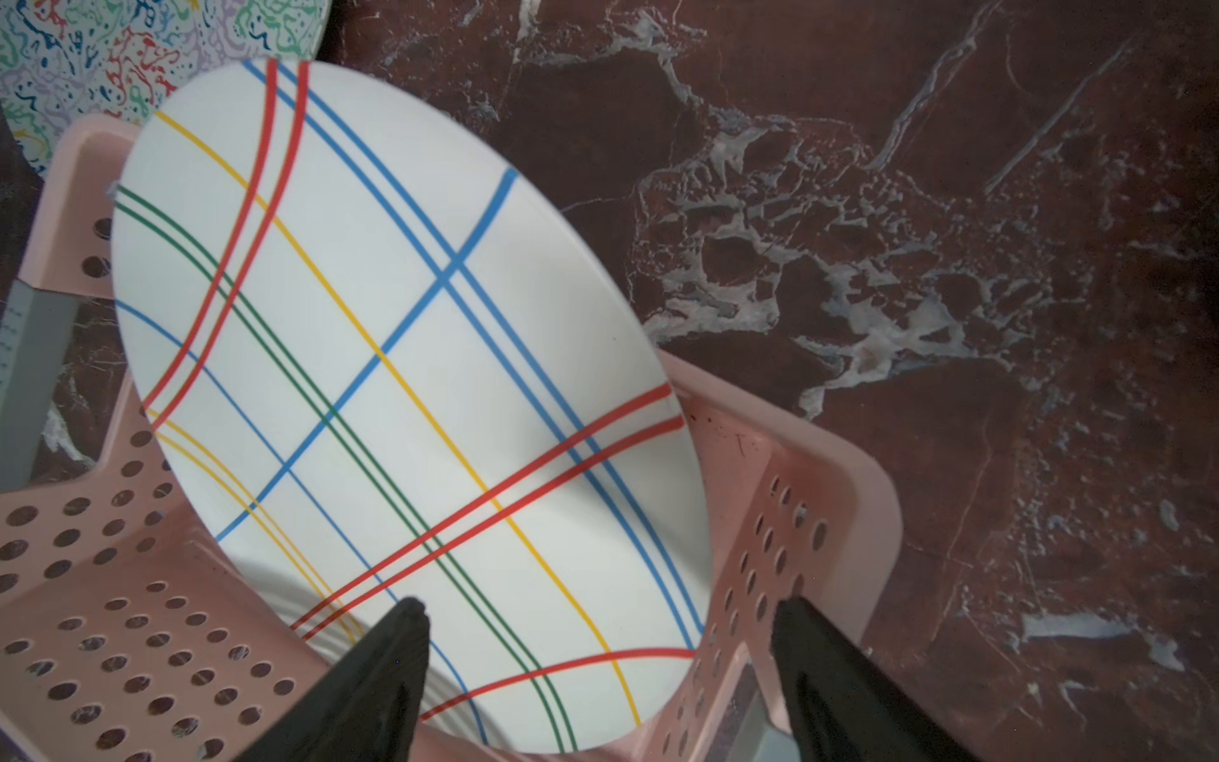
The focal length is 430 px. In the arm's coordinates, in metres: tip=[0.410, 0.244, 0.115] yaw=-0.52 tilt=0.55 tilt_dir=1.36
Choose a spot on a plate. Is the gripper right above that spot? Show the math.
Plate: pixel (412, 406)
Spot straight below the gripper: (624, 558)
Error right in the image ≈ -0.072 m
Error up in the image ≈ 0.044 m
Image right, in the arm's axes = (cos(yaw), sin(yaw)) = (cos(-0.52), sin(-0.52)) = (0.868, -0.497)
Image up, in the arm's axes = (-sin(yaw), cos(yaw)) = (0.497, 0.868)
Move = error right · image right + error up · image up = -0.072 · (0.868, -0.497) + 0.044 · (0.497, 0.868) = (-0.041, 0.074) m
Target = tip + move = (0.410, 0.244) + (-0.041, 0.074) = (0.369, 0.318) m
Length of the move = √((-0.041)² + 0.074²) = 0.085 m
Lined up (within 0.02 m)? 0.085 ≥ 0.02, so no
